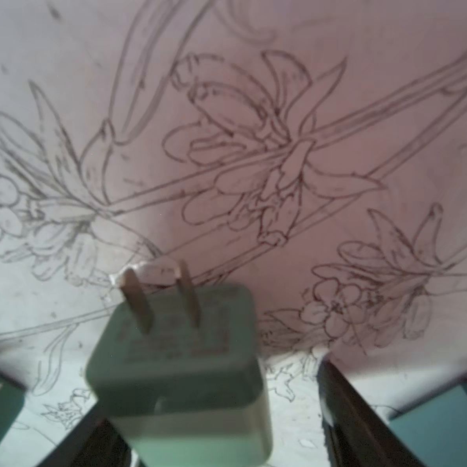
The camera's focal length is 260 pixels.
(1) Homework: in the wrist camera image, how far above or below the gripper axis is the two-tone mint plug at (174, 369) (millimeters)? Answer in JSON. Positive means up.
Solution: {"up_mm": 37}
(2) Measure the sideways offset of the two-tone mint plug at (174, 369) from the jaws. Measure in millimeters. Answer in JSON. Count right as positive.
Solution: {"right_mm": -13}
